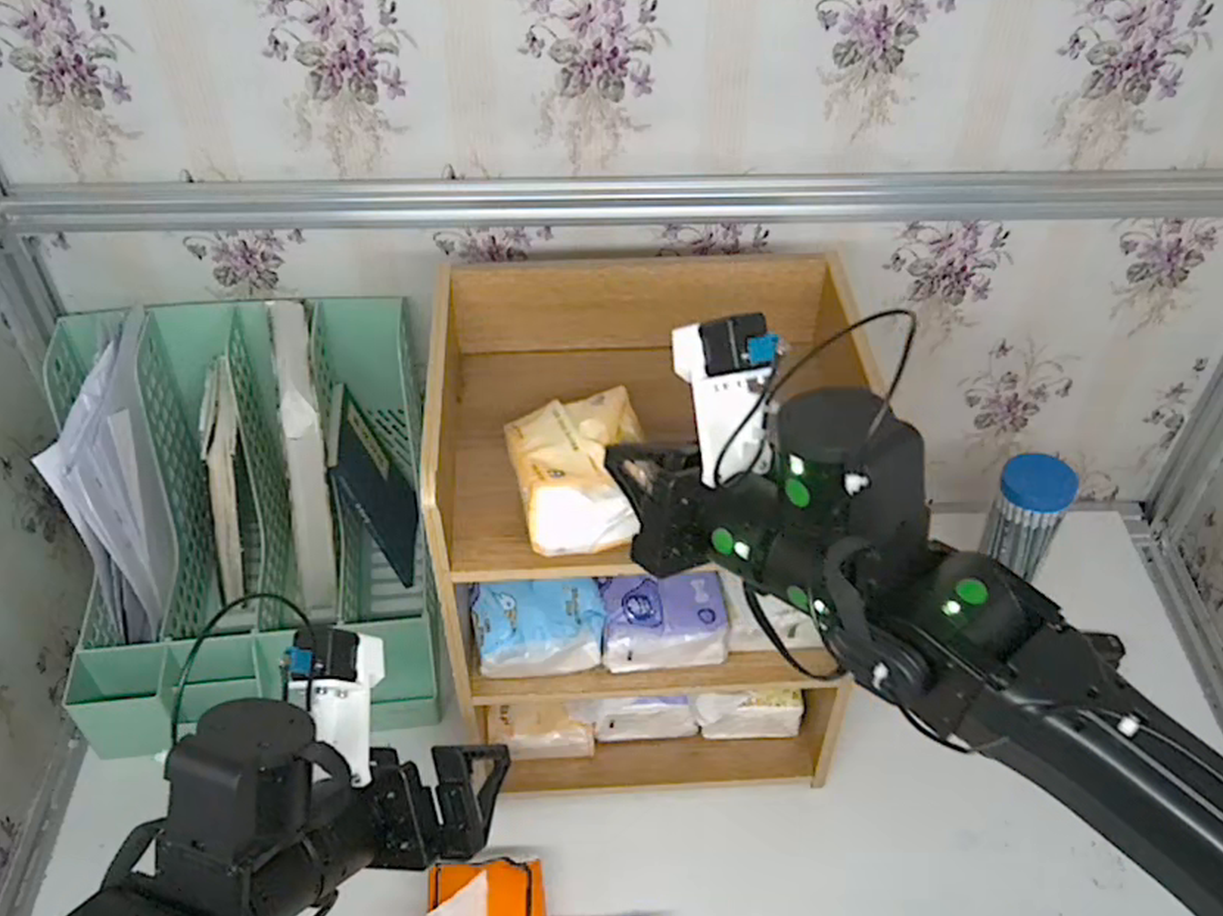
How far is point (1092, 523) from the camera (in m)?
1.248
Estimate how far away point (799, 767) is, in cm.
99.0
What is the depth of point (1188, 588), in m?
1.232
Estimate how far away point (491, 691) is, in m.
0.867
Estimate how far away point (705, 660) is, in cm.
87.1
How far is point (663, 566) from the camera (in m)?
0.617
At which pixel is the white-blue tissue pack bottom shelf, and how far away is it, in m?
(650, 716), 0.979 m
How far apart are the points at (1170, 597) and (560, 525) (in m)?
0.810
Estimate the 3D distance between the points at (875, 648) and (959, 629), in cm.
4.0
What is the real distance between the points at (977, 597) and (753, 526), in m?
0.127
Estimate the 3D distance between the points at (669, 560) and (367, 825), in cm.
23.9
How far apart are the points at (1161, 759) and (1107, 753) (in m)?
0.023
